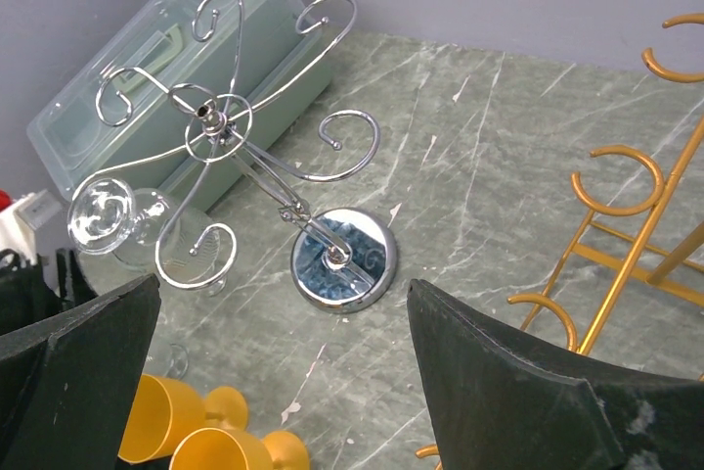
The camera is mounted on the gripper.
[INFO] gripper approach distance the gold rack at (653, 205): 5 cm.
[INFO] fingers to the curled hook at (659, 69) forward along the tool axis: 11 cm.
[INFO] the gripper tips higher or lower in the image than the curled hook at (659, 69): Lower.
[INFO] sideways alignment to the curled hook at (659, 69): Right: 18 cm.
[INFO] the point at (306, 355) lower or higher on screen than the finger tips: Lower.
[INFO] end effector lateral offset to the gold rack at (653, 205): Right: 16 cm.
